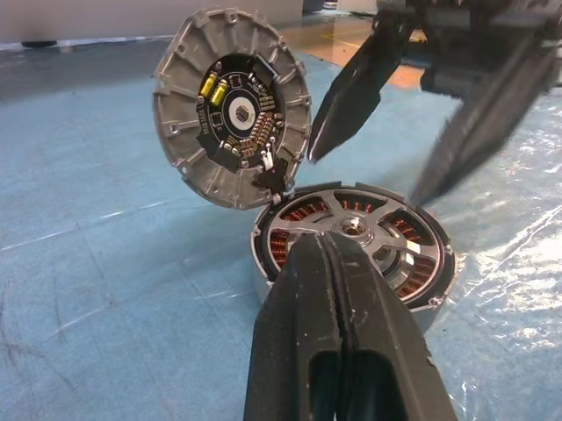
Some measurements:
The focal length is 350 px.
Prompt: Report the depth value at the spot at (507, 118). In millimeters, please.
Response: 117 millimeters

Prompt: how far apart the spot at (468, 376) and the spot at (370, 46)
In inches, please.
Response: 6.0 inches

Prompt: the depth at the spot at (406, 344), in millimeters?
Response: 62 millimeters

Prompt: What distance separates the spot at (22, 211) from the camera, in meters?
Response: 0.223 meters

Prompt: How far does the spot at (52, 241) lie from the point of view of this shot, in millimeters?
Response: 201 millimeters

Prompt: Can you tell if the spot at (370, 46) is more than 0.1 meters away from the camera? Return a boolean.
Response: True

